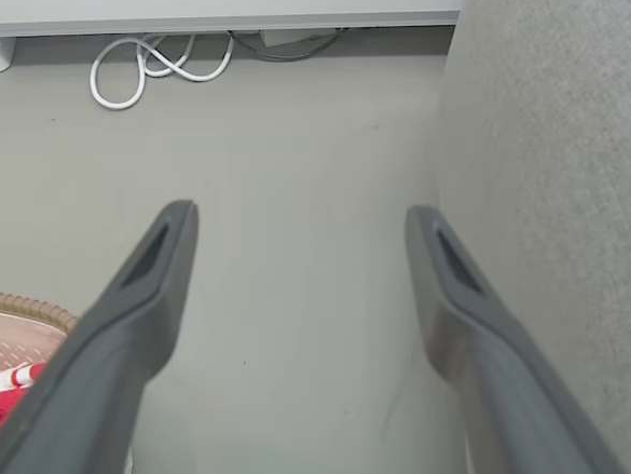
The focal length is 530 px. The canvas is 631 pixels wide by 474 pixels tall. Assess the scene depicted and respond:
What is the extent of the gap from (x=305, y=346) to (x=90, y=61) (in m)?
0.545

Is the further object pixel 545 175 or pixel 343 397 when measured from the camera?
pixel 343 397

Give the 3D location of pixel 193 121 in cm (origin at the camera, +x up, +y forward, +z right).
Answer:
(14.8, 66.1, -15.7)

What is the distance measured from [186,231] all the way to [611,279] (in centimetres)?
14.0

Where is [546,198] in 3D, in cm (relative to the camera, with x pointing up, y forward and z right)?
(1.6, 21.3, 9.3)

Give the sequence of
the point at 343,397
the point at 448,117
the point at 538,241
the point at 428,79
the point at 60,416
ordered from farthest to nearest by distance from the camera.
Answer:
1. the point at 428,79
2. the point at 343,397
3. the point at 448,117
4. the point at 538,241
5. the point at 60,416

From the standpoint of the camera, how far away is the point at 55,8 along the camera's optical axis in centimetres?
65.3

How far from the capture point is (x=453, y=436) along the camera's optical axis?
0.432 meters

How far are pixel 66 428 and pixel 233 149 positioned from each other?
1.913 ft

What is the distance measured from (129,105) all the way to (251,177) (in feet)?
0.713

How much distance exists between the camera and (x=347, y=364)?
469 mm

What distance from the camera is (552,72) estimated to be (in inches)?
8.91

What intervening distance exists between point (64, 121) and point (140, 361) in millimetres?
682

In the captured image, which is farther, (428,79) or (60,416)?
(428,79)

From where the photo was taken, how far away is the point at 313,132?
0.644m

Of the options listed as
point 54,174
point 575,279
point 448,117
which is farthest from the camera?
point 54,174

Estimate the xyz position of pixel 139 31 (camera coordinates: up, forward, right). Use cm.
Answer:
(27.6, 68.3, -23.8)

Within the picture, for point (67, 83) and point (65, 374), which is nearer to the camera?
point (65, 374)

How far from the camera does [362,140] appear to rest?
633 millimetres

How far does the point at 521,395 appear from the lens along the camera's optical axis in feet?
0.222

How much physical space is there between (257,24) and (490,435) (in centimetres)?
68.6

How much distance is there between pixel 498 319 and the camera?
3.05 inches

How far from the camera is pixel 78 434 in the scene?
6.4 cm
